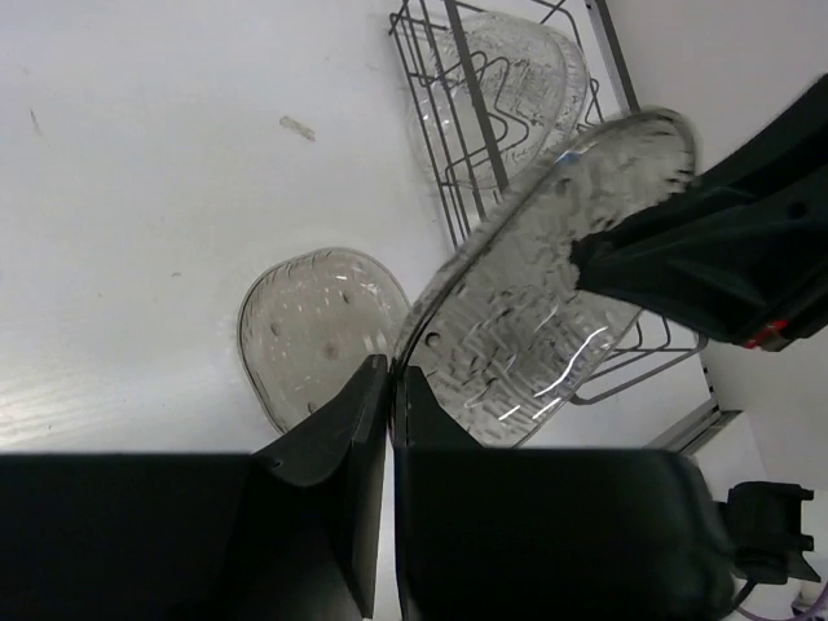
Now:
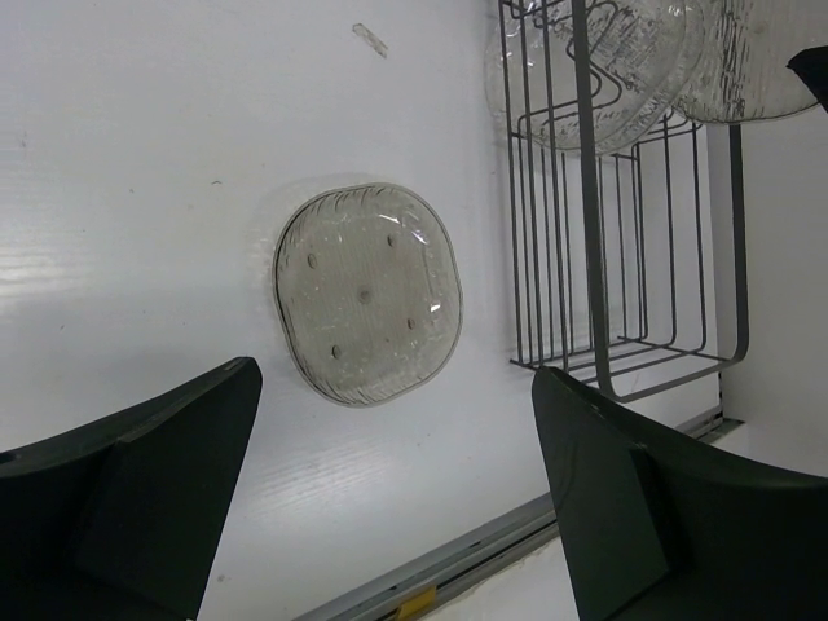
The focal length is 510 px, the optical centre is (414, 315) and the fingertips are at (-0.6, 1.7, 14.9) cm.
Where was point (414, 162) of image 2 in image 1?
[358, 225]
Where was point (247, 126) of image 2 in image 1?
[196, 220]
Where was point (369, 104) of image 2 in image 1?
[305, 182]
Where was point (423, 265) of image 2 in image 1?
[382, 315]
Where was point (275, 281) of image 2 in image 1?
[242, 352]
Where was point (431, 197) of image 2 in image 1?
[376, 252]
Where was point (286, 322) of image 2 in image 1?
[258, 388]
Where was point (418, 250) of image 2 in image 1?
[374, 301]
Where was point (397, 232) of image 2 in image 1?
[351, 288]
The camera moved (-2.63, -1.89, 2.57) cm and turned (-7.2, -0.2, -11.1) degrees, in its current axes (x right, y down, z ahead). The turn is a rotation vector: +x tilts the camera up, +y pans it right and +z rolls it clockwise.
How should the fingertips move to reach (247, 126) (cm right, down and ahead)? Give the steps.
Same point in image 1: (196, 220)
Lens distortion: small
Corrected for the turn = (196, 220) rotated by (7.2, 0.2, 11.1) degrees = (219, 110)
Disparity in x = 219 − 247 = -28 px
Pixels from centre = 219 − 414 = -195 px
Depth = (focal length × move right − pixels from centre × move ahead) ÷ disparity = (510 × (-2.63) − (-195) × 2.57) ÷ (-28) = (-1341.3 − (-501.15)) ÷ (-28) = -840.15 ÷ (-28) = 30.0 cm
Right of the camera = (x − centre x) × depth ÷ focal length = (247 − 414) × 30.0 ÷ 510 = -9.8 cm
Down from the camera = (y − centre y) × depth ÷ focal length = (126 − 315) × 30.0 ÷ 510 = -11.1 cm
Offset = (right, down, depth) − fingertips = (-9.8, -11.1, 30.0) − (-0.6, 1.7, 14.9) = (-9.2, -12.8, 15.1) cm
Between the fingers? no
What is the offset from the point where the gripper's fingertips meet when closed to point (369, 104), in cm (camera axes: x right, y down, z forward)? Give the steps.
Same point in image 1: (305, 182)
Lens distortion: small
Corrected for the turn = (305, 182) rotated by (7.2, 0.2, 11.1) degrees = (337, 92)
Disparity in x = 337 − 369 = -32 px
Pixels from centre = 337 − 414 = -77 px
Depth = (focal length × move right − pixels from centre × move ahead) ÷ disparity = (510 × (-2.63) − (-77) × 2.57) ÷ (-32) = (-1341.3 − (-197.89)) ÷ (-32) = -1143.41 ÷ (-32) = 35.7 cm
Right of the camera = (x − centre x) × depth ÷ focal length = (369 − 414) × 35.7 ÷ 510 = -3.2 cm
Down from the camera = (y − centre y) × depth ÷ focal length = (104 − 315) × 35.7 ÷ 510 = -14.8 cm
Offset = (right, down, depth) − fingertips = (-3.2, -14.8, 35.7) − (-0.6, 1.7, 14.9) = (-2.6, -16.5, 20.8) cm
Between the fingers? no
